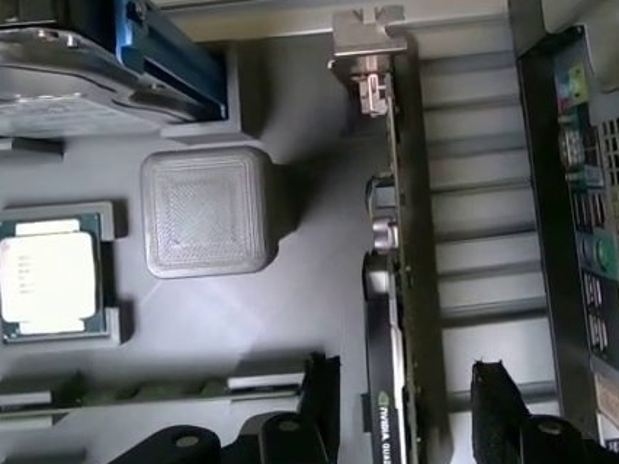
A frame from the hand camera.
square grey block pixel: (207,211)
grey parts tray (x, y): (259,328)
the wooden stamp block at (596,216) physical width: Not visible
